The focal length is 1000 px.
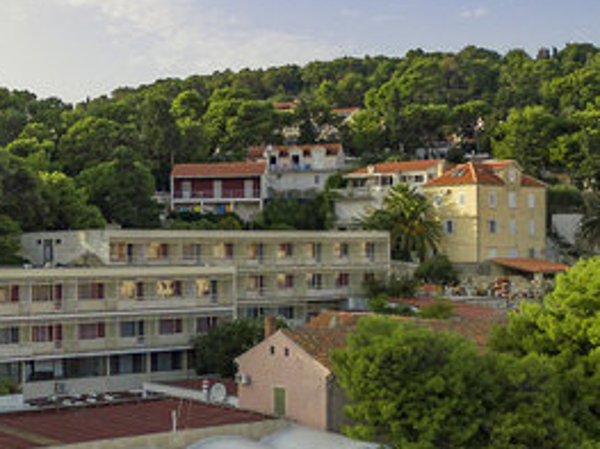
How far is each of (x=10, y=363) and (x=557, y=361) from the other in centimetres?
2788

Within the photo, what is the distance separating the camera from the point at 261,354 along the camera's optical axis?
44152mm

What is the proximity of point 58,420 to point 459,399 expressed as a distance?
15255 mm

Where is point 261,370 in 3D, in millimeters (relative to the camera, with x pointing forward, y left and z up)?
(43993, 1798, -6358)

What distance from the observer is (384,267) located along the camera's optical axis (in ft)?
247

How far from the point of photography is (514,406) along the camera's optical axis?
124 ft

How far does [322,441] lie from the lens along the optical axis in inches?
1492

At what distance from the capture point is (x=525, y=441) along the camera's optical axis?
3757cm

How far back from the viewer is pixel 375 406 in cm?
3623

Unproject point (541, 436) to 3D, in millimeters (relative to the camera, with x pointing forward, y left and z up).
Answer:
(37437, -8319, -7513)

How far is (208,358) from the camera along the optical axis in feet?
184

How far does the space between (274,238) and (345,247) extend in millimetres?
6197

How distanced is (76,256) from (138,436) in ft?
99.2

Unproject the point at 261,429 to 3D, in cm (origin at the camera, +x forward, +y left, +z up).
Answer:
(4009, 164, -814)

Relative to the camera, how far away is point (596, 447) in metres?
39.7

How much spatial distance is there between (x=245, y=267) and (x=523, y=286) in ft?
75.5

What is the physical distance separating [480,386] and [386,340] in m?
3.73

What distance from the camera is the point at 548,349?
43617mm
